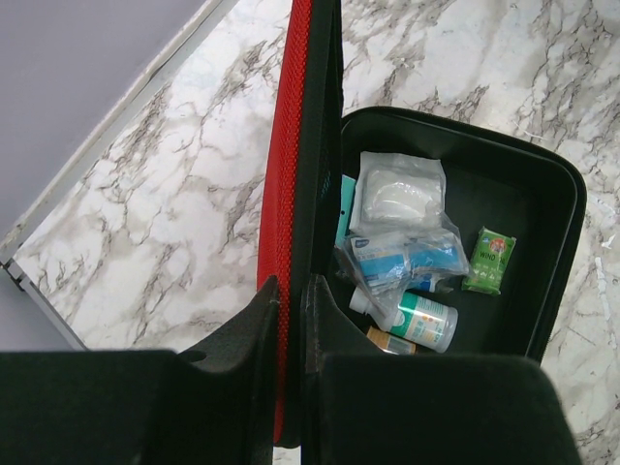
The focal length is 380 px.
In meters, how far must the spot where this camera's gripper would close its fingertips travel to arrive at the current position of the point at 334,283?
0.26

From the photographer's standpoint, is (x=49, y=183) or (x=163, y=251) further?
(x=49, y=183)

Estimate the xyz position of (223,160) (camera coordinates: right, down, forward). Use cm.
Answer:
(-11.2, -9.6, 47.0)

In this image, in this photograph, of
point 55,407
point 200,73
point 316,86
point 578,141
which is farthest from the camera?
point 200,73

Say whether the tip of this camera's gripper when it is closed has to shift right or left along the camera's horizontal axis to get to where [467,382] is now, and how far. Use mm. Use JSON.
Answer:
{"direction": "right", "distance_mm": 21}

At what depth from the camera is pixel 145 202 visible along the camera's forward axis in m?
0.48

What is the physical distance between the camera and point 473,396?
32 millimetres

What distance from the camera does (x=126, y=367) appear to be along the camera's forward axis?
0.03 m

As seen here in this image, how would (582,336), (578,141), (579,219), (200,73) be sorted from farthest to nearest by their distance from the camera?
1. (200,73)
2. (578,141)
3. (582,336)
4. (579,219)

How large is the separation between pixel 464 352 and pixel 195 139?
1.312ft

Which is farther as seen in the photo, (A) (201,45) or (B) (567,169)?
(A) (201,45)

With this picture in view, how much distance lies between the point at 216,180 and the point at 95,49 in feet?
0.69

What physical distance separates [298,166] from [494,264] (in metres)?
0.32

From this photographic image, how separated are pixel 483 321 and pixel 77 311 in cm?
47.7

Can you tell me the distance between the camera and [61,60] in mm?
430

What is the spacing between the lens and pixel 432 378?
0.03 meters

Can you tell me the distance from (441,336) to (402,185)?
149 mm

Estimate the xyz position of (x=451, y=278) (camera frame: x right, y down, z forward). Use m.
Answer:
(0.140, 0.041, 0.383)

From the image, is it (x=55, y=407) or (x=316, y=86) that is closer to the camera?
(x=55, y=407)

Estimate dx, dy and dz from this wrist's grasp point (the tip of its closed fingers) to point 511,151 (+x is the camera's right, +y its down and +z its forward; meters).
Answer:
(0.184, -0.095, 0.186)

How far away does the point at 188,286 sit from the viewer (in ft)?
1.49

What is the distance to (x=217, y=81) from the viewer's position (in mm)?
488

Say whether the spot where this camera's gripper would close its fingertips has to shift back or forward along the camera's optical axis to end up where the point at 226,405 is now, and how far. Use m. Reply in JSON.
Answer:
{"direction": "back", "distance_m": 0.102}

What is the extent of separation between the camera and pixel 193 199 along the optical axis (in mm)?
469

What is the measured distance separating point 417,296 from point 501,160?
15.2cm

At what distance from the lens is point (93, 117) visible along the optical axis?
1.672 feet

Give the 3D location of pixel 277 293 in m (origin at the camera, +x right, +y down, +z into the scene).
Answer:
(-0.012, 0.018, 0.122)
